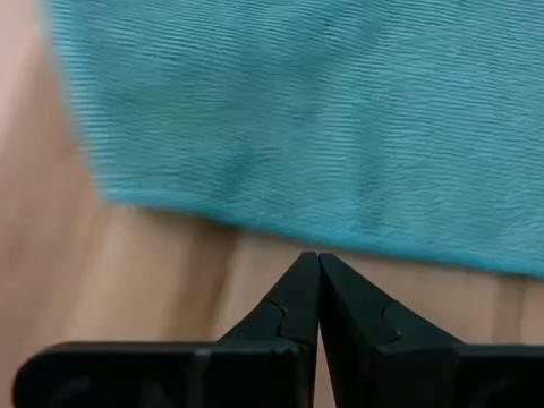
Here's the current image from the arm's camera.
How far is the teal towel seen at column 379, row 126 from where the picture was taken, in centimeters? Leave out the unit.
12.4
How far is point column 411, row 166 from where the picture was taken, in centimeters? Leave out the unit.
12.2
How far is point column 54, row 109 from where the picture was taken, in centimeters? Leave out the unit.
13.0
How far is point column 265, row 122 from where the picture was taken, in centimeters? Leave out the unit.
12.0
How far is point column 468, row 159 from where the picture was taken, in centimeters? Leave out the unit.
12.2
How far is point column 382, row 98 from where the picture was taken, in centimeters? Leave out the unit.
12.6
